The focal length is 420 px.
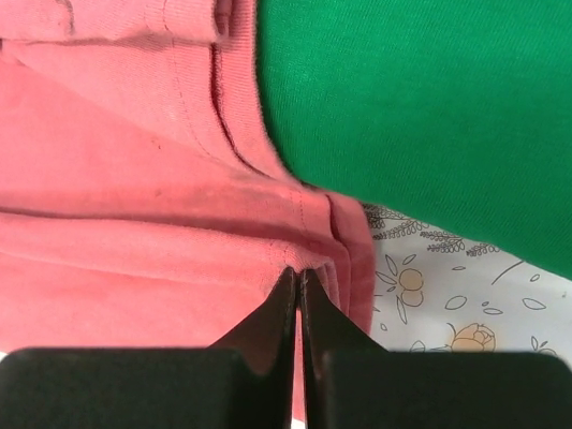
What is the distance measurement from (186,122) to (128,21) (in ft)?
0.101

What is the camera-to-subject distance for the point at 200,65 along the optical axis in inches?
4.31

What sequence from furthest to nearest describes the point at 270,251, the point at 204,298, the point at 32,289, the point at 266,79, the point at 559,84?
the point at 32,289 → the point at 204,298 → the point at 270,251 → the point at 266,79 → the point at 559,84

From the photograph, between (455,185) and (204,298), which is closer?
(455,185)

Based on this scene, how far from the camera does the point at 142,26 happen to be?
102 mm

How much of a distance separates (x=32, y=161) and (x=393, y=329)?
22.7cm

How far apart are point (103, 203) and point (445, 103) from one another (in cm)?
20.4

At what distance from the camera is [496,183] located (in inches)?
3.63

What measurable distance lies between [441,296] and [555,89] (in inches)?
4.66

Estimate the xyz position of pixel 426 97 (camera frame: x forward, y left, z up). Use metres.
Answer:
(0.092, -0.031, 0.026)

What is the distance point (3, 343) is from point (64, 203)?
0.327 ft

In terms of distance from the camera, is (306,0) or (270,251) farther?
(270,251)

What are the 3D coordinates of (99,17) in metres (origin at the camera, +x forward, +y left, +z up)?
(0.118, 0.051, 0.054)

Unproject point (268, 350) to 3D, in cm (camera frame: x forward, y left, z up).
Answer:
(7.7, 0.3, -2.5)

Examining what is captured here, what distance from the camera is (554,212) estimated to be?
90mm

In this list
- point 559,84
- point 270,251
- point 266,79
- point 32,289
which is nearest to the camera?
point 559,84

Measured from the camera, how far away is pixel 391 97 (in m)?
0.095

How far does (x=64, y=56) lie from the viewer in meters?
0.159

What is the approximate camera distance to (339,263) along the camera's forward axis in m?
0.190

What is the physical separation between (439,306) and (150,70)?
148 millimetres

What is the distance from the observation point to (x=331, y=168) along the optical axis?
112 mm

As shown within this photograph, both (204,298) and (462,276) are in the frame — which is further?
(204,298)

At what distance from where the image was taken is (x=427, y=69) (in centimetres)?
9.0
